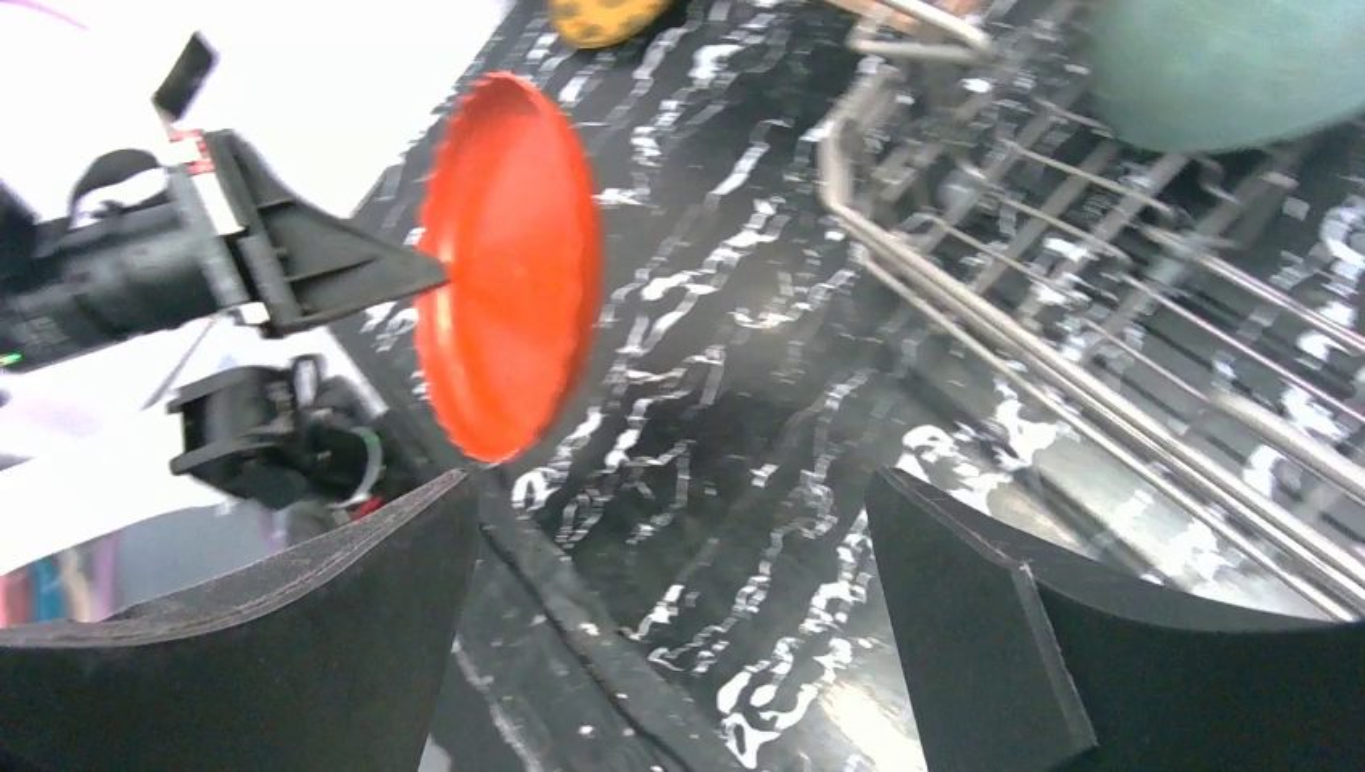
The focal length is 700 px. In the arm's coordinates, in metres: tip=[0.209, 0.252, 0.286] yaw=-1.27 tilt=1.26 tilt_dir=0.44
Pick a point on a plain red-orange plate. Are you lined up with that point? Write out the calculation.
Plain red-orange plate: at (509, 209)
Where the gripper would land if it went straight down: (884, 583)
Gap right in the picture ≈ -0.132 m
Gap up in the picture ≈ 0.171 m
Picture right, in the arm's axes = (cos(yaw), sin(yaw)) = (cos(-1.27), sin(-1.27)) = (0.296, -0.955)
Picture up, in the arm's axes = (-sin(yaw), cos(yaw)) = (0.955, 0.296)
Move = gap right × picture right + gap up × picture up = -0.132 × (0.296, -0.955) + 0.171 × (0.955, 0.296) = (0.124, 0.177) m
Target = tip + move = (0.209, 0.252) + (0.124, 0.177) = (0.333, 0.429) m
Length of the move = √(0.124² + 0.177²) = 0.216 m
Lined up (within 0.02 m)? 0.216 ≥ 0.02, so no
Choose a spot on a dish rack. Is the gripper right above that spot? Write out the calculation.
Dish rack: at (1059, 240)
Where the gripper would land if it went straight down: (884, 583)
Gap right in the picture ≈ 0.120 m
Gap up in the picture ≈ 0.182 m
Picture right, in the arm's axes = (cos(yaw), sin(yaw)) = (cos(-1.27), sin(-1.27)) = (0.296, -0.955)
Picture up, in the arm's axes = (-sin(yaw), cos(yaw)) = (0.955, 0.296)
Move = gap right × picture right + gap up × picture up = 0.120 × (0.296, -0.955) + 0.182 × (0.955, 0.296) = (0.209, -0.061) m
Target = tip + move = (0.209, 0.252) + (0.209, -0.061) = (0.418, 0.191) m
Length of the move = √(0.209² + (-0.061)²) = 0.218 m
Lined up (within 0.02 m)? 0.218 ≥ 0.02, so no
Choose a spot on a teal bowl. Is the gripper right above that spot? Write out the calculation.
Teal bowl: at (1225, 76)
Where the gripper would land if it went straight down: (884, 583)
Gap right in the picture ≈ 0.173 m
Gap up in the picture ≈ 0.177 m
Picture right, in the arm's axes = (cos(yaw), sin(yaw)) = (cos(-1.27), sin(-1.27)) = (0.296, -0.955)
Picture up, in the arm's axes = (-sin(yaw), cos(yaw)) = (0.955, 0.296)
Move = gap right × picture right + gap up × picture up = 0.173 × (0.296, -0.955) + 0.177 × (0.955, 0.296) = (0.220, -0.113) m
Target = tip + move = (0.209, 0.252) + (0.220, -0.113) = (0.429, 0.139) m
Length of the move = √(0.220² + (-0.113)²) = 0.247 m
Lined up (within 0.02 m)? 0.247 ≥ 0.02, so no
